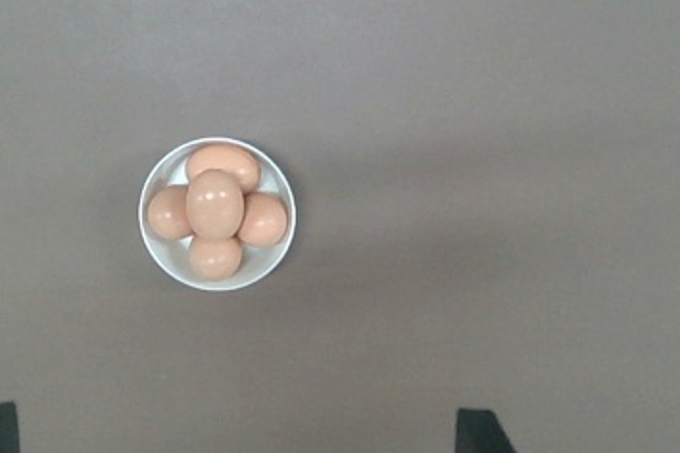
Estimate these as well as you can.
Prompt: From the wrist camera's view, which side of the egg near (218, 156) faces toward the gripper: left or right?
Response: right

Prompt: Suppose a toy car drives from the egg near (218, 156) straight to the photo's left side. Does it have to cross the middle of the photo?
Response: no

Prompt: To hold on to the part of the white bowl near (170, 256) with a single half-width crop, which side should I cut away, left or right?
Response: right

